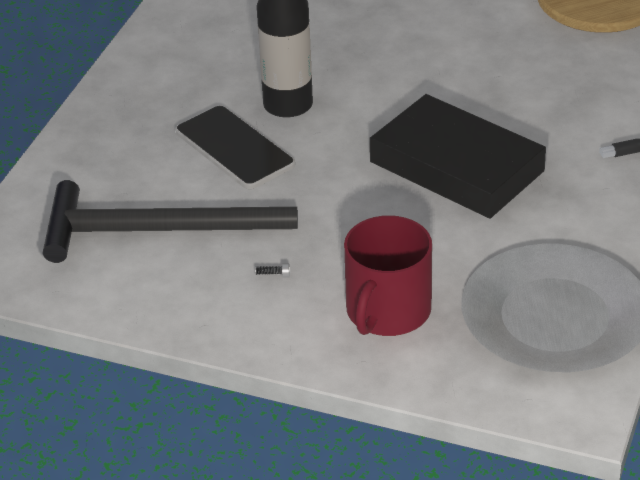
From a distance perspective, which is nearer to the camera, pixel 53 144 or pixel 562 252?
pixel 562 252

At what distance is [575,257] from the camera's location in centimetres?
185.6

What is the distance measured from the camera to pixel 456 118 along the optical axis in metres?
2.009

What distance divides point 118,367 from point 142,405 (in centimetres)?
10.4

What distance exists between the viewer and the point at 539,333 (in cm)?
178.4

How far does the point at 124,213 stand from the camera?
1.918 metres

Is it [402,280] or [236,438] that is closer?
[402,280]

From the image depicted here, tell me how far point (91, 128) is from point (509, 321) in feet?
1.919

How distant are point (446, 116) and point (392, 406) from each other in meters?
0.430

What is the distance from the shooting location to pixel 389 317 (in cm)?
177.7

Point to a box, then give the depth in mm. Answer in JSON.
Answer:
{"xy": [458, 155], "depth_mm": 1957}

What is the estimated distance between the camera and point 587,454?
166.3 cm

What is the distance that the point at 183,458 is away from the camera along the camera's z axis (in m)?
2.864

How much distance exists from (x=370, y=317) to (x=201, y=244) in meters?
0.237

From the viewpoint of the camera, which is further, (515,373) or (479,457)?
(479,457)

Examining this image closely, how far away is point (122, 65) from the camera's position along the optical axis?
217.6 cm

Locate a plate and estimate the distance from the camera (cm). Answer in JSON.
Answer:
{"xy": [554, 307], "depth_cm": 181.2}

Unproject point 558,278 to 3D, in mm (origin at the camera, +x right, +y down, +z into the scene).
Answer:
(251, 41, 1846)

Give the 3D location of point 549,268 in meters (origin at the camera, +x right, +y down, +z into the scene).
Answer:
(0.242, 0.030, 1.851)
